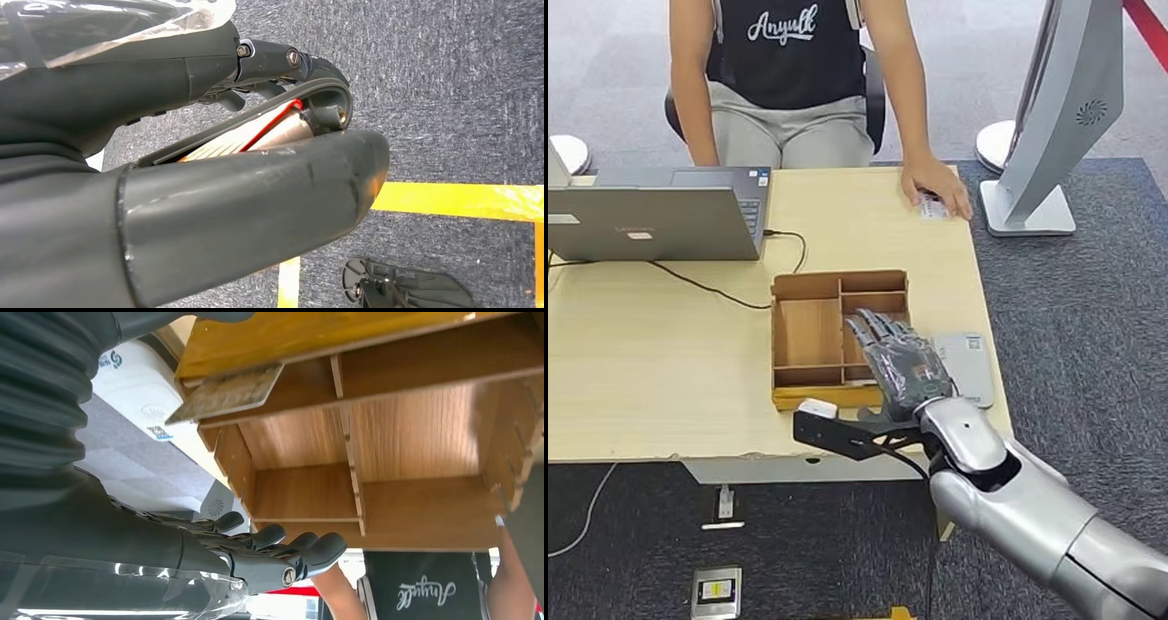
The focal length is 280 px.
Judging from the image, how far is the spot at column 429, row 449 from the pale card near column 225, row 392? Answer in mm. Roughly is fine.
166 mm
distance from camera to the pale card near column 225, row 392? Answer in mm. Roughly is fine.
142 mm
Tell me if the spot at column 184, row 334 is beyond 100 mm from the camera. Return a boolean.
true
